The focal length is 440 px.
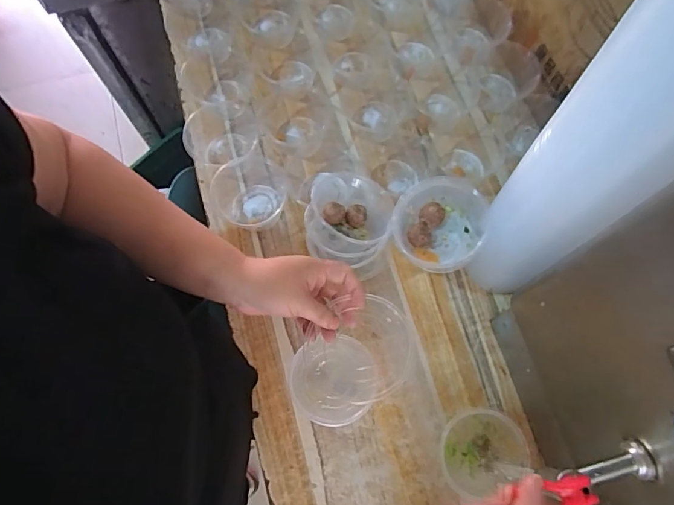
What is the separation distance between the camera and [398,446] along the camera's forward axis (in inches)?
22.08

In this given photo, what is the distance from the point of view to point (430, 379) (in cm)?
59.1

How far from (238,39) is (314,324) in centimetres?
55.6

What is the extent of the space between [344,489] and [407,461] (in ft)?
0.29

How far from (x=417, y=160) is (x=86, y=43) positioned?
27.25 inches

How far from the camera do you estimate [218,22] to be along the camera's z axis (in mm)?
794

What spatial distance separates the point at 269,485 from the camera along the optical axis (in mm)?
543

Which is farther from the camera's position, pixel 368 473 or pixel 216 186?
pixel 216 186

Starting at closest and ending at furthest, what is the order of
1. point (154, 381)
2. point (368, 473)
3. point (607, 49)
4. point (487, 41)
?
1. point (607, 49)
2. point (154, 381)
3. point (368, 473)
4. point (487, 41)

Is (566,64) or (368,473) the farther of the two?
(566,64)

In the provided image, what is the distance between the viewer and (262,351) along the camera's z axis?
0.60 m

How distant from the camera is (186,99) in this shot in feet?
2.44

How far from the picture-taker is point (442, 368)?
597mm

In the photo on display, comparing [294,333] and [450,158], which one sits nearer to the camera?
[294,333]

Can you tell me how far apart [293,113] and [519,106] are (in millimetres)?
369

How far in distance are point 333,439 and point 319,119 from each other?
1.632 feet

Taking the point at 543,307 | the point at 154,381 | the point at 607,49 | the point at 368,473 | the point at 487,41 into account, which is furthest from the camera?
the point at 487,41

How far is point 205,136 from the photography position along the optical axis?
73.1 cm

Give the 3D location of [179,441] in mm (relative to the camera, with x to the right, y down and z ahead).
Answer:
(-131, 159, 356)

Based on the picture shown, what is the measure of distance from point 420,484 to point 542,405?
18.4cm

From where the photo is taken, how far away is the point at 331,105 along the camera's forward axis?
2.439 ft

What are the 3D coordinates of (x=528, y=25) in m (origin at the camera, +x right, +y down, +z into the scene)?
(0.302, -0.354, 0.707)

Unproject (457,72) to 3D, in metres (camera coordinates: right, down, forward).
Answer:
(0.202, -0.300, 0.750)
